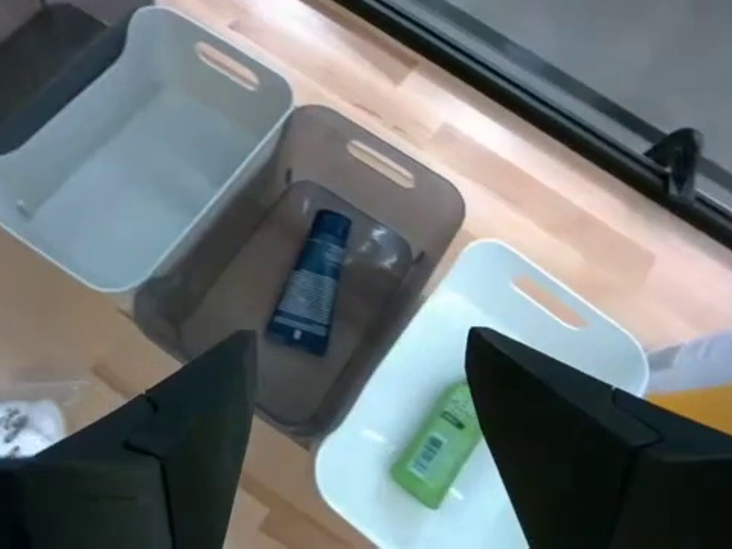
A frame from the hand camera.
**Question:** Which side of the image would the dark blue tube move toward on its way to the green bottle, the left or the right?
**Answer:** right

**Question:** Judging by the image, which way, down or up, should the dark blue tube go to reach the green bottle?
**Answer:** down

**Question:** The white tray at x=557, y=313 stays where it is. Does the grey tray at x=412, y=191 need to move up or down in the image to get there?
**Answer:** down

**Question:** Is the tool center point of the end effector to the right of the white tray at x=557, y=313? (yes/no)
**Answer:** no

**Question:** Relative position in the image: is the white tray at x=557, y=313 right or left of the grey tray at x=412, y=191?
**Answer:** right

